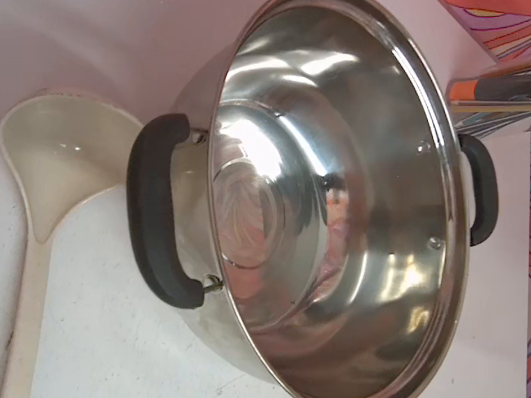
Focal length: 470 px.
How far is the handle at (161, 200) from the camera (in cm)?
19.9
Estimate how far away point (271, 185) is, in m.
0.41
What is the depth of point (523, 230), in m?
0.72
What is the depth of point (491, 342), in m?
0.62
